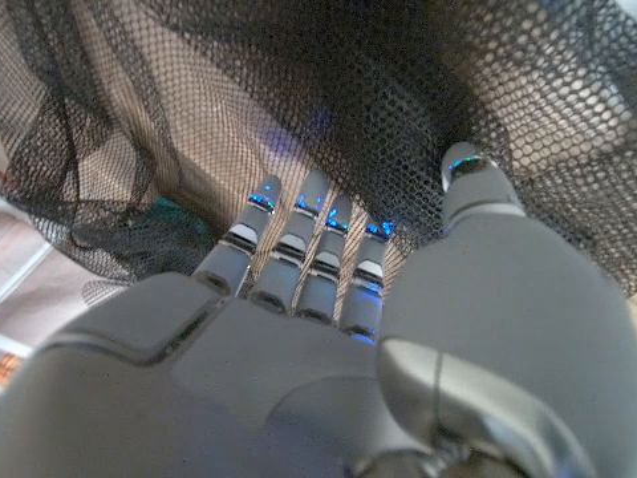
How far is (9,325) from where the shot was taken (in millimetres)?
553

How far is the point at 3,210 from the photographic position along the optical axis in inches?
23.45

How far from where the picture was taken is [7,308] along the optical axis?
0.559 metres

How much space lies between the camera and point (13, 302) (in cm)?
56.5

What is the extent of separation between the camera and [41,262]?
23.59 inches

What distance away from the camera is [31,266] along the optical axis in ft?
1.939
